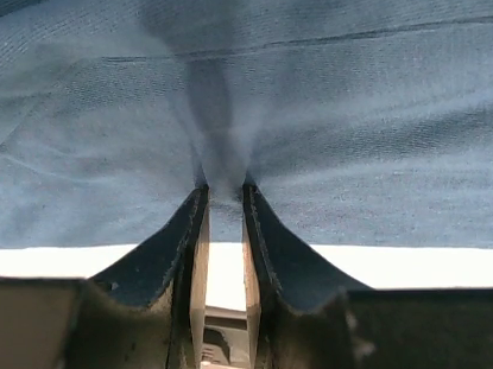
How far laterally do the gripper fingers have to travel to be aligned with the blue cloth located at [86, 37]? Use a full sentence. Relative to the jaws, the side-to-side position of the blue cloth located at [86, 37] is 2.7 cm left.
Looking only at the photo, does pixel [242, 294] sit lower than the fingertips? Yes.
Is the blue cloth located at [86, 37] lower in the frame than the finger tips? No.
